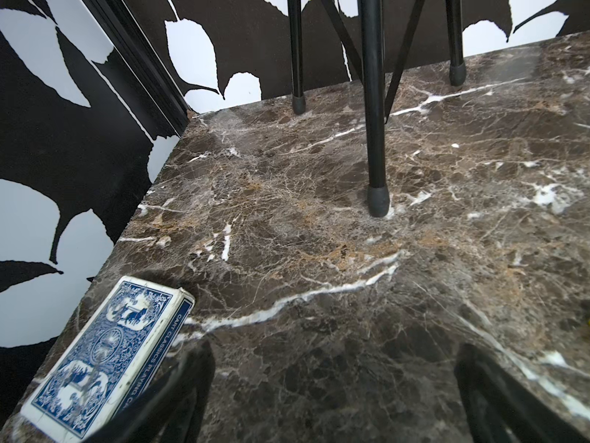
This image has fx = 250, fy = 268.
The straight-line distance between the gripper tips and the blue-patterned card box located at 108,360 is sixteen centimetres.
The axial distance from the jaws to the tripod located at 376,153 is twelve centimetres.
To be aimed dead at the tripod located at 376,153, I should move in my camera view up.
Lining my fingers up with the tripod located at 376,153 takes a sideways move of three centimetres right.
